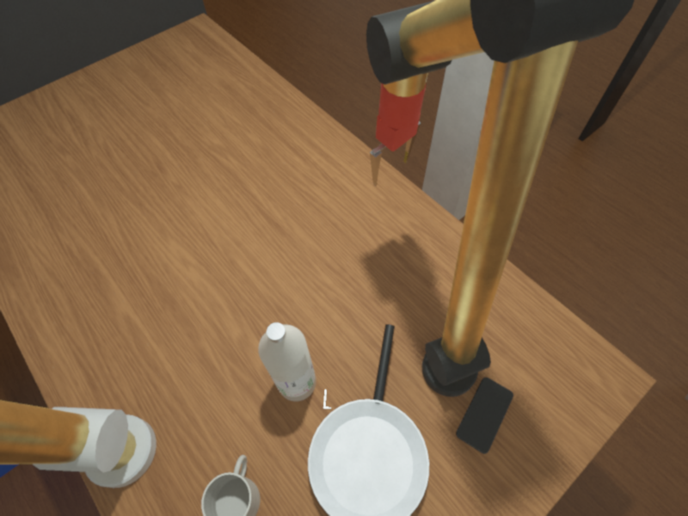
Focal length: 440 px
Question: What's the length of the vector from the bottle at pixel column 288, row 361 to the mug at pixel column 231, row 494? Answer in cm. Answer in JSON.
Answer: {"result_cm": 34.0}

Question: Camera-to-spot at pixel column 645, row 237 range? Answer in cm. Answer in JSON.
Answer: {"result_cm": 216.4}

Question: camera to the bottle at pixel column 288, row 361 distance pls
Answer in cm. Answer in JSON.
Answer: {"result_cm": 78.4}

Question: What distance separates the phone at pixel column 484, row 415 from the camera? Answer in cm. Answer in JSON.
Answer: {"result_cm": 95.8}

